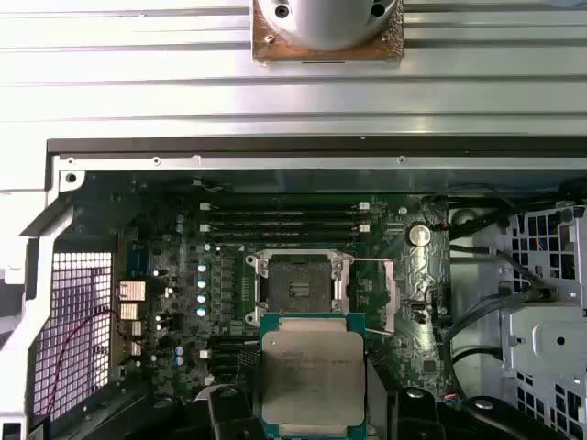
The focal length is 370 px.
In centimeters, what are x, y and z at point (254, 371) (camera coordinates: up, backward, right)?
(-5.6, -13.8, -1.4)

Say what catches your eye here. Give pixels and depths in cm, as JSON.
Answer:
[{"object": "dark square metal-rimmed socket", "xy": [296, 291], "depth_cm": 34.3}]

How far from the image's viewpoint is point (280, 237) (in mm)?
347

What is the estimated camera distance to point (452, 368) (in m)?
0.332

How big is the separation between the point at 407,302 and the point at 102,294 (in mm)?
270

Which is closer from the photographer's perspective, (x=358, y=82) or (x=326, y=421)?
(x=326, y=421)

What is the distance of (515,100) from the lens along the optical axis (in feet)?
1.216

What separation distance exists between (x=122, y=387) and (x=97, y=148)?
0.221m

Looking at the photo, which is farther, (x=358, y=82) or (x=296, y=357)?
(x=358, y=82)

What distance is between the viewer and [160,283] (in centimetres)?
34.7

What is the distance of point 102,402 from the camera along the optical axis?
0.955 ft

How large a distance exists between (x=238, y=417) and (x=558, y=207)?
0.311 meters

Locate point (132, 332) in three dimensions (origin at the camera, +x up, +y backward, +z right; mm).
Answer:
(-99, -330, -145)

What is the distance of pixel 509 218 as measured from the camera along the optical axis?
0.354 m

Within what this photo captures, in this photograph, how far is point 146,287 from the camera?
0.324 metres

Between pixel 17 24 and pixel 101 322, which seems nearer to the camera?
pixel 101 322

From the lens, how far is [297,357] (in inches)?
6.13

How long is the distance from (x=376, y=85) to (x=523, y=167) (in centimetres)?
21.5
